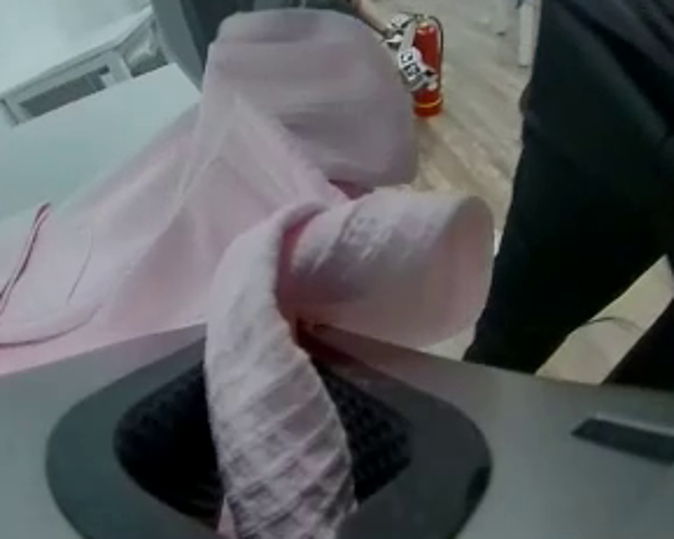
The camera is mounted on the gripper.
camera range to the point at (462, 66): 166 cm
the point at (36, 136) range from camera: 43 cm
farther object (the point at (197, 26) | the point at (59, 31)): the point at (59, 31)
